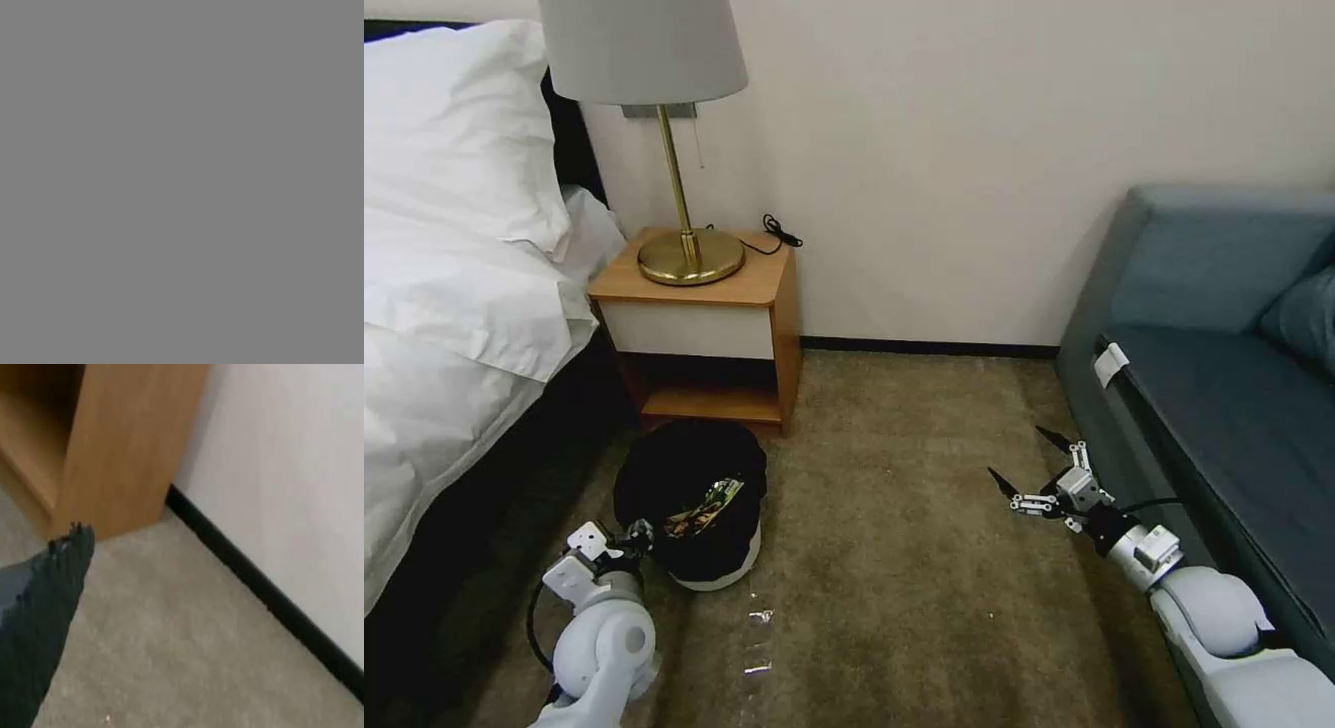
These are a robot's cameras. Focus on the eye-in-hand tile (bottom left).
Prompt: From where this photo was taken, how far away is the spot at pixel (x=331, y=379)?
A: 166.9 cm
B: 245.3 cm
C: 113.5 cm
D: 77.2 cm
Response: D: 77.2 cm

Prompt: How far from the camera would you say the spot at pixel (x=343, y=641) is?
A: 84.2 cm
B: 46.9 cm
C: 151.2 cm
D: 271.3 cm
Response: A: 84.2 cm

Prompt: Give me the depth of the spot at pixel (x=112, y=497).
A: 81.0 cm
B: 170.3 cm
C: 753.9 cm
D: 358.4 cm
Response: A: 81.0 cm

Prompt: which one closer to camera, the spot at pixel (x=88, y=685) or the spot at pixel (x=28, y=712)?
A: the spot at pixel (x=88, y=685)
B: the spot at pixel (x=28, y=712)
Response: B: the spot at pixel (x=28, y=712)

Prompt: What's the depth of the spot at pixel (x=273, y=387) in this frame?
A: 131.1 cm
B: 311.7 cm
C: 85.0 cm
D: 202.1 cm
Response: C: 85.0 cm

